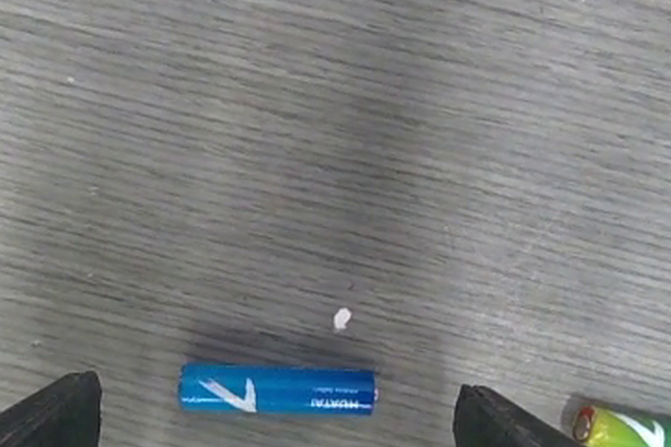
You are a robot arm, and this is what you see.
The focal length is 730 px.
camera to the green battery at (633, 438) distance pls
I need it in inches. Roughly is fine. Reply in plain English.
In camera coordinates, the green battery at (633, 438) has a depth of 6 in.
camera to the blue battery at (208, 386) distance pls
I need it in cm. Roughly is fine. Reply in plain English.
The estimated depth of the blue battery at (208, 386) from the camera is 16 cm.
